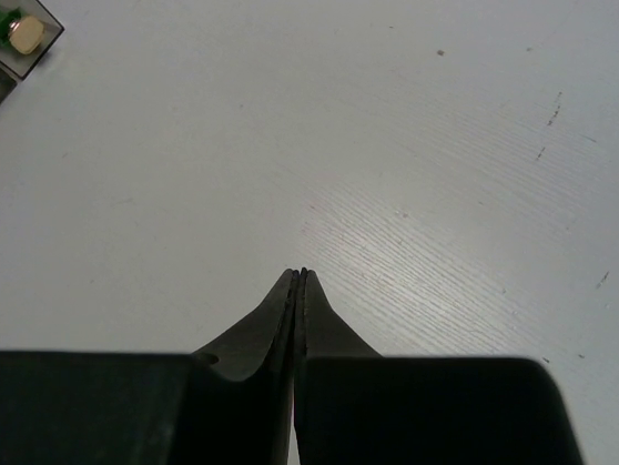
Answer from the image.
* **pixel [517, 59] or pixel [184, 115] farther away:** pixel [184, 115]
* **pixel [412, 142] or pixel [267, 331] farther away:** pixel [412, 142]
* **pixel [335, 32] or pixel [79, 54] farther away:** pixel [79, 54]
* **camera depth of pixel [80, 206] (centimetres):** 41.4
